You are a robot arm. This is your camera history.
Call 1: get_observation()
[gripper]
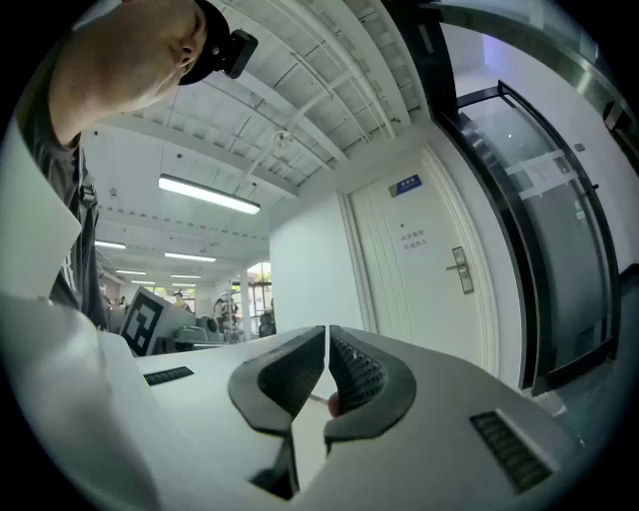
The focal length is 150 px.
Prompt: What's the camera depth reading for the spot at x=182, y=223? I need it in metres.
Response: 2.32 m.

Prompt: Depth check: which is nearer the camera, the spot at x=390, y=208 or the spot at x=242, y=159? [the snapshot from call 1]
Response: The spot at x=390, y=208.

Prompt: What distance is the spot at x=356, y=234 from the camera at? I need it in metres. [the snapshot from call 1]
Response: 1.40 m.

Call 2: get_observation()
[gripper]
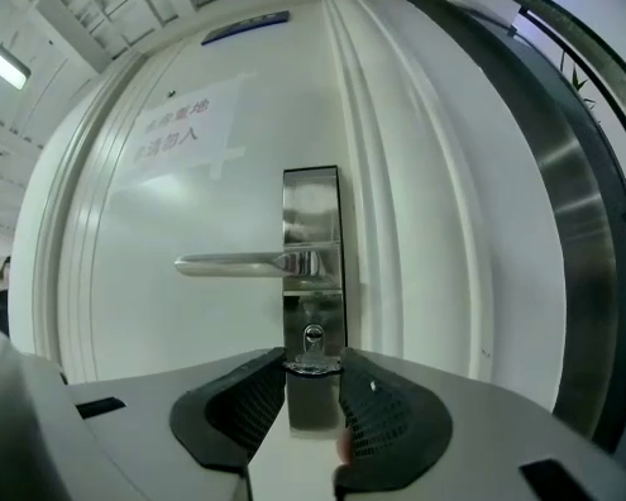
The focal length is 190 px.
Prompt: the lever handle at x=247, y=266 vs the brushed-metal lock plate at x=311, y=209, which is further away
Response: The brushed-metal lock plate.

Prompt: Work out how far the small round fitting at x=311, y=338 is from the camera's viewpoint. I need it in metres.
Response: 0.18 m.

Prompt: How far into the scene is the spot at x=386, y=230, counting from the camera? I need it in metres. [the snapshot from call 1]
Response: 1.24 m.

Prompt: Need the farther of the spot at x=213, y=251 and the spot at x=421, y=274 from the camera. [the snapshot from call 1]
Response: The spot at x=213, y=251.

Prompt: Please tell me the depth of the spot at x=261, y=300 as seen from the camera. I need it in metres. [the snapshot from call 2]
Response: 0.21 m.

